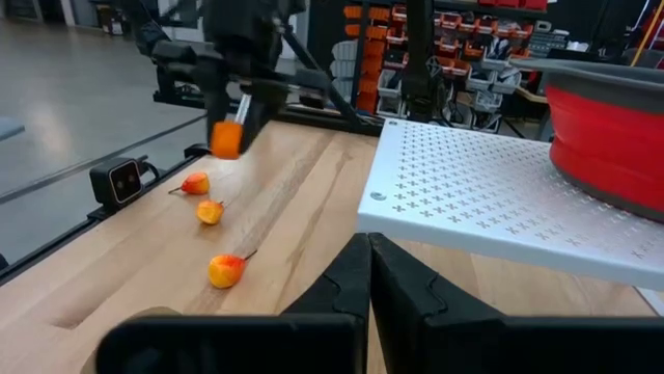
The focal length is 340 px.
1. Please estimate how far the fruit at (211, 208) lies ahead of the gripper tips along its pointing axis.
About 260 millimeters.
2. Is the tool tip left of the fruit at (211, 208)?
No.
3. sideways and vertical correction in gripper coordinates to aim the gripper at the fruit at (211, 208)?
153 millimeters to the left; 101 millimeters down.
